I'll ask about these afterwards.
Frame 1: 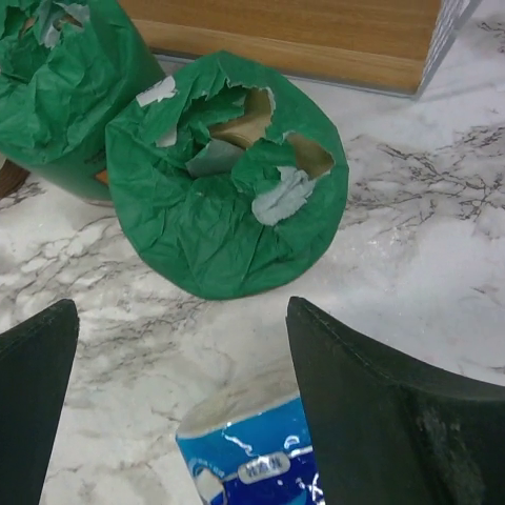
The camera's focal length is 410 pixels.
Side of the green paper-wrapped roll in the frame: left.
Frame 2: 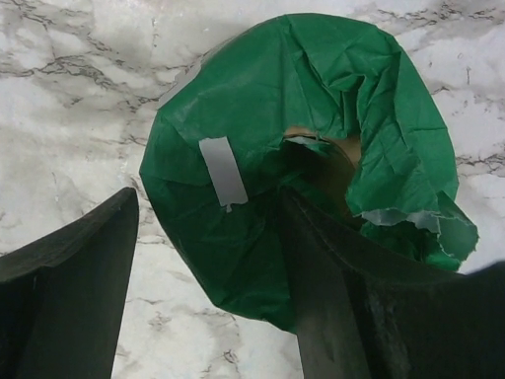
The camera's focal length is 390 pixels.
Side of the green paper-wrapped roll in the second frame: right.
